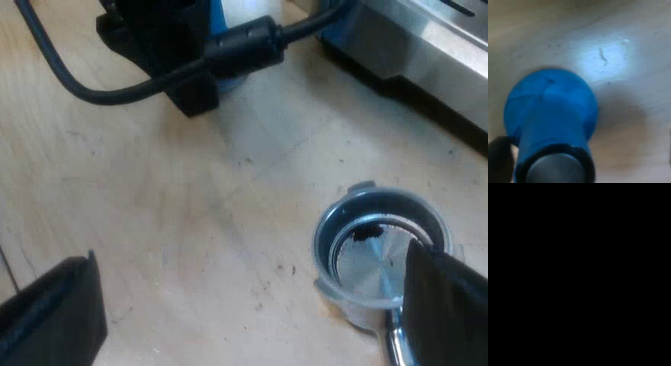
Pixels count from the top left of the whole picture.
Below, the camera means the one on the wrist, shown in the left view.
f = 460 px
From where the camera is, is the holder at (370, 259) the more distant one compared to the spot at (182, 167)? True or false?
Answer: False.
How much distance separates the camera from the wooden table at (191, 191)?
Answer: 280 mm.
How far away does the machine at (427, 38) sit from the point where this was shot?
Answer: 255 mm.
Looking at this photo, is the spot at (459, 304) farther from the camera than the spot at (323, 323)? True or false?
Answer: False.
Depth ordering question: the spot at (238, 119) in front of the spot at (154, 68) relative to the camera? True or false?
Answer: False.
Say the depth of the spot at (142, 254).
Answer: 259 mm.
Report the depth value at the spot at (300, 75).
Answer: 322 mm.
